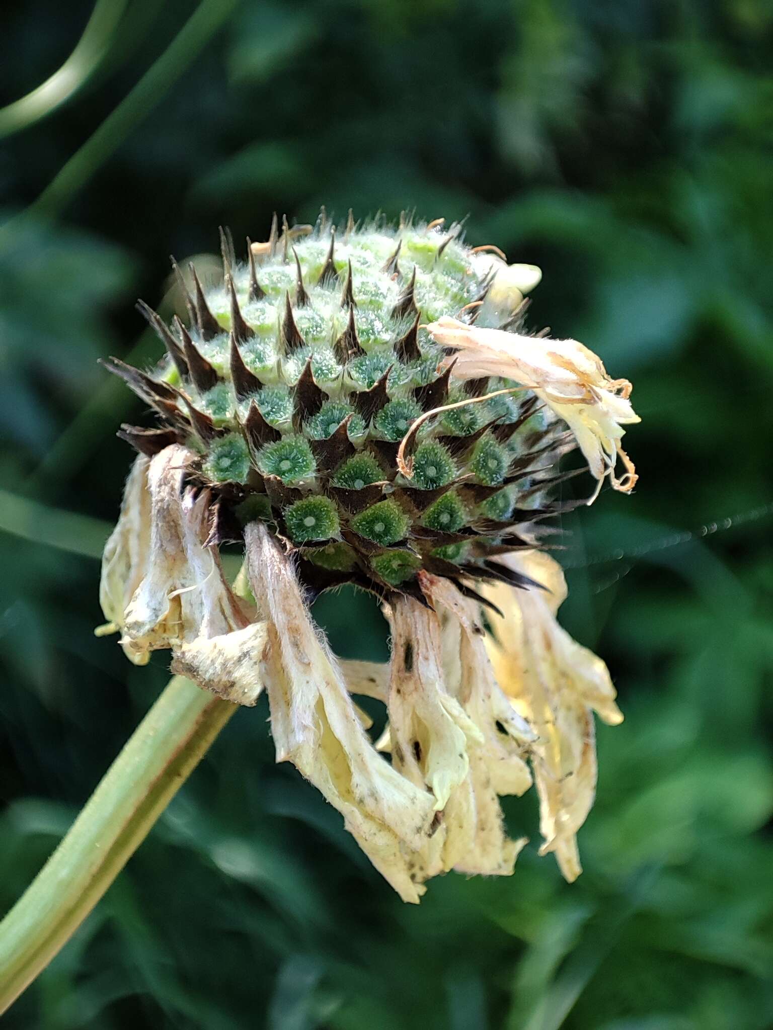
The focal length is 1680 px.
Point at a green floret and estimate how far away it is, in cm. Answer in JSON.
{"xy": [334, 420], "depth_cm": 10.8}
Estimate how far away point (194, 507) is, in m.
0.113
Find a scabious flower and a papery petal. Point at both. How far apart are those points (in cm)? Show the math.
Scabious flower: at (389, 510), depth ≈ 10.8 cm
Papery petal: at (331, 723), depth ≈ 10.8 cm
Offset across the image ≈ 1.4 cm
Depth offset = 10.8 − 10.8 = 0.0 cm
Distance = √(offset across the image² + depth offset²) = √(1.4² + 0.0²) = 1.4 cm
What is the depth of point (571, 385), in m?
0.108
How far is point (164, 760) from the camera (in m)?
0.108
